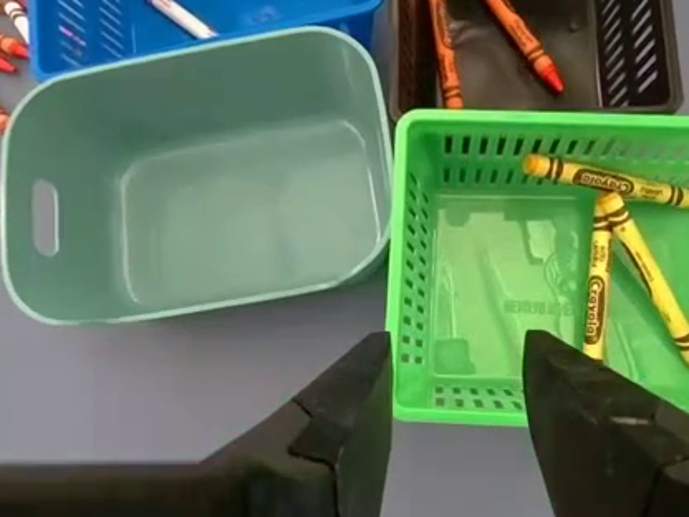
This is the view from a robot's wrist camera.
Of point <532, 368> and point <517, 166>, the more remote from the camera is point <517, 166>.
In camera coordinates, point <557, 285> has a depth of 23 centimeters.
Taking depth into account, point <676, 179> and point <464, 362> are 12 centimeters apart.
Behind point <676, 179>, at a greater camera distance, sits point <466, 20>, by 5 centimeters.
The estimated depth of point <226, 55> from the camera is 23 centimeters.
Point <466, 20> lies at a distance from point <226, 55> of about 12 centimeters.
